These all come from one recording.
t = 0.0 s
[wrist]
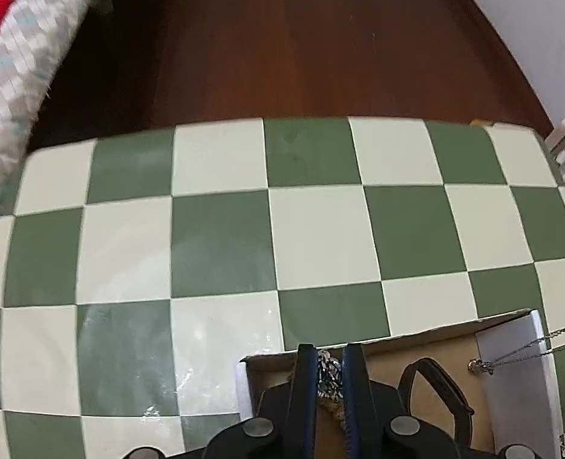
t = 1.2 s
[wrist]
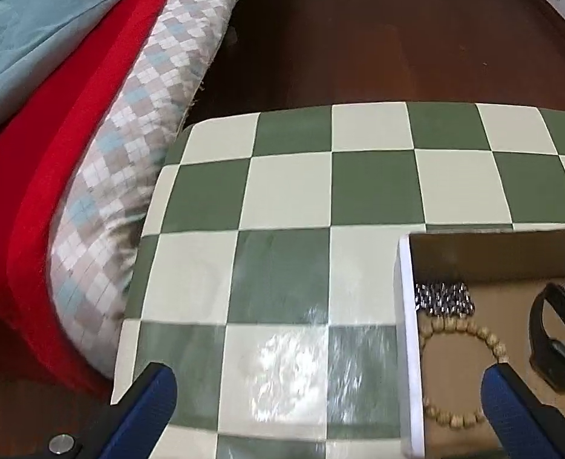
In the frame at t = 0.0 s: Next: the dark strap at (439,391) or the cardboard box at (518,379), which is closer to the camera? the cardboard box
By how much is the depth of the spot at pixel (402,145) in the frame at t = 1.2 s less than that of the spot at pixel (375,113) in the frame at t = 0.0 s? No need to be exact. 58 cm
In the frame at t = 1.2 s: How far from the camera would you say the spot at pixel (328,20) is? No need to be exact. 128 cm
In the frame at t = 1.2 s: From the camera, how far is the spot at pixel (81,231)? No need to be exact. 32 cm
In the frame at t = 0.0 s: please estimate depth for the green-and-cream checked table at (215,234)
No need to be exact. 26 cm
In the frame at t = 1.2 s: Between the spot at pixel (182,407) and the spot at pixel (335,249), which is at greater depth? the spot at pixel (335,249)
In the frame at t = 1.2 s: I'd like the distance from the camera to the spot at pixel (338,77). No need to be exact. 107 cm
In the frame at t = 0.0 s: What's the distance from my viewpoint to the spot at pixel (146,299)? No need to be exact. 24 cm
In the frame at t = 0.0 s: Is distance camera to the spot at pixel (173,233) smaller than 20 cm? nope
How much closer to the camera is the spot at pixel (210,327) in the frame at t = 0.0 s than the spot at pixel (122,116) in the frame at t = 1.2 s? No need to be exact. 17 cm
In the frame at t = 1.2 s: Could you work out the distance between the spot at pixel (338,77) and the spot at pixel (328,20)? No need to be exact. 41 cm
